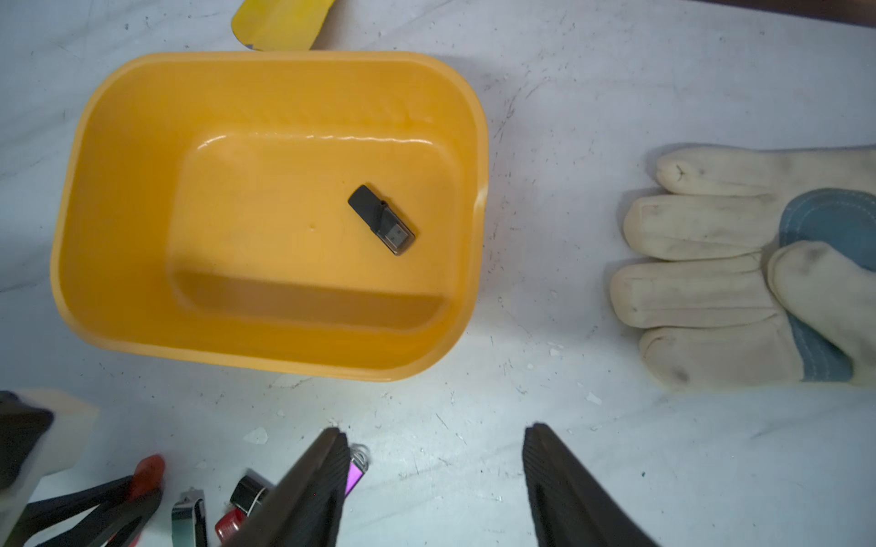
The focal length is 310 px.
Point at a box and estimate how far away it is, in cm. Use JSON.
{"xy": [117, 214], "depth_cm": 20.2}
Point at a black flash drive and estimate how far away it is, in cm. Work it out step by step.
Position in the image: (380, 218)
Endpoints: (356, 190), (406, 247)
Span in the image = sqrt((406 - 356)^2 + (247 - 190)^2) = 76 px
Physical span ≈ 5.3 cm
Depth = focal length * physical span / span in the image = 310 * 5.3 / 76 = 21.6 cm
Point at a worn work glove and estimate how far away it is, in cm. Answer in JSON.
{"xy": [735, 265], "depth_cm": 19.1}
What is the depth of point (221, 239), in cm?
23.9
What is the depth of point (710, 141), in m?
0.211
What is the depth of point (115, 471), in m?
0.232
